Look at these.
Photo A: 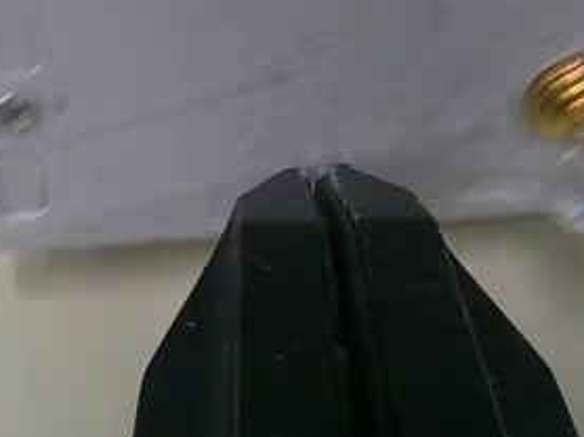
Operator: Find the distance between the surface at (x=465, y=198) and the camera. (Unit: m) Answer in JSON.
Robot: {"result_m": 0.108}
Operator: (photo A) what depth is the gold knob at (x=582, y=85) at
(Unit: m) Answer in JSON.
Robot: {"result_m": 0.095}
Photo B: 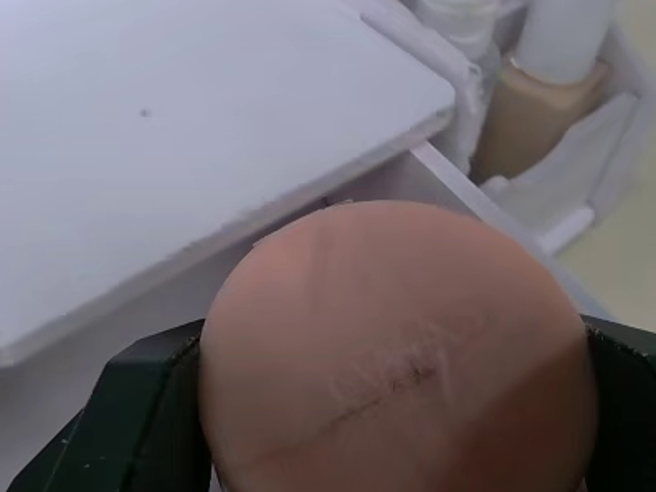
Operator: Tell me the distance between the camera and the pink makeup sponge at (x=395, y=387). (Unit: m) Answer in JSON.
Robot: {"result_m": 0.079}
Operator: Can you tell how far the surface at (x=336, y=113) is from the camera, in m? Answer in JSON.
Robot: {"result_m": 0.135}
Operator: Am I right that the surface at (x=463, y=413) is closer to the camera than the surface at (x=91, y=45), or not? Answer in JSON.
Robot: {"result": true}
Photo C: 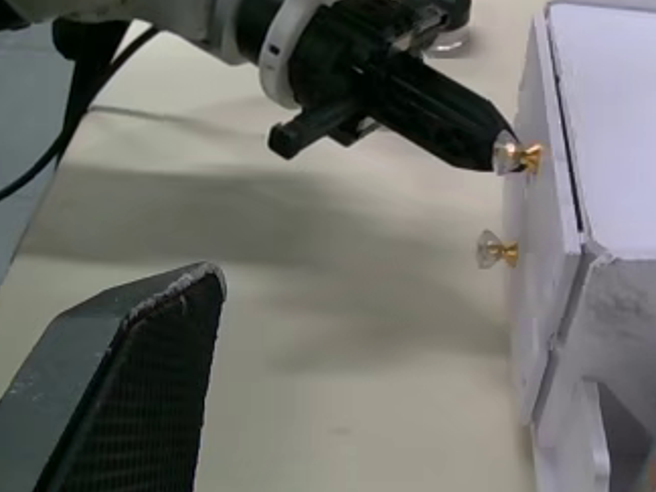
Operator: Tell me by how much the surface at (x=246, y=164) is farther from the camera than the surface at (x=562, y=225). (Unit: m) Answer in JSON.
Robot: {"result_m": 0.187}
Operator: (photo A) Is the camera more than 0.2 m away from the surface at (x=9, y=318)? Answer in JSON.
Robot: {"result": false}
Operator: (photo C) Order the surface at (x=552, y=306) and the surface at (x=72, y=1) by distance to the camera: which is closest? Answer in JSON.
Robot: {"result": "surface at (x=552, y=306)"}
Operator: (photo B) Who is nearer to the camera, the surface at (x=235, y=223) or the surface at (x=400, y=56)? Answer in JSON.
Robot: {"result": "surface at (x=235, y=223)"}
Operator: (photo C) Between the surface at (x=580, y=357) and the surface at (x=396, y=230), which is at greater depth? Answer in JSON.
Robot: {"result": "surface at (x=396, y=230)"}
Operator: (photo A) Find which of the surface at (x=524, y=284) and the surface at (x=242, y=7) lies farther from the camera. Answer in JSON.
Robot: {"result": "surface at (x=524, y=284)"}
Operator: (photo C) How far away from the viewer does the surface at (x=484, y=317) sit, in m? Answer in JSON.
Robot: {"result_m": 0.357}
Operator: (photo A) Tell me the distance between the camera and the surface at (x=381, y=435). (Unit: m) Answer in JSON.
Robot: {"result_m": 0.060}
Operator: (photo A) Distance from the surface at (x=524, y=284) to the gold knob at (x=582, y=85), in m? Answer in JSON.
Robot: {"result_m": 0.046}
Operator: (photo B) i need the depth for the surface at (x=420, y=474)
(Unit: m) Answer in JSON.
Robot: {"result_m": 0.075}
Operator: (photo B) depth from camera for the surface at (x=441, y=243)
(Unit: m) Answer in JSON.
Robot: {"result_m": 0.090}
